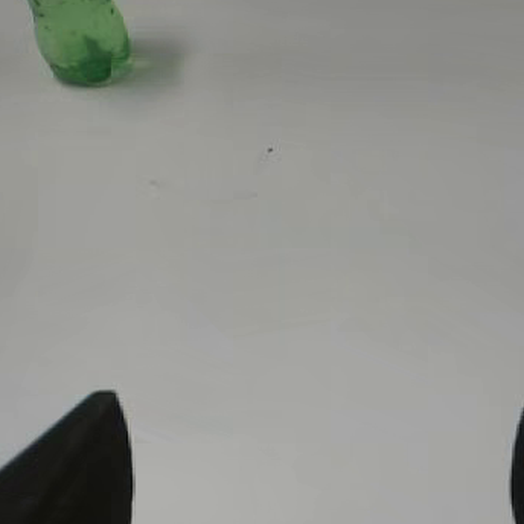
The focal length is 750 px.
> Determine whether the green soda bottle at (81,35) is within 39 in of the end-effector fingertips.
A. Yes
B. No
A
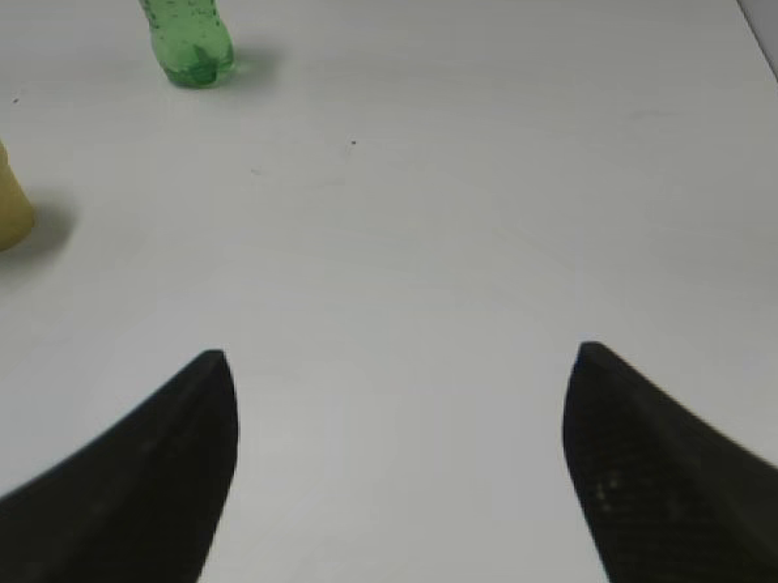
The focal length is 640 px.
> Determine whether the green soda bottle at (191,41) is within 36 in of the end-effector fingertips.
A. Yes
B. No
A
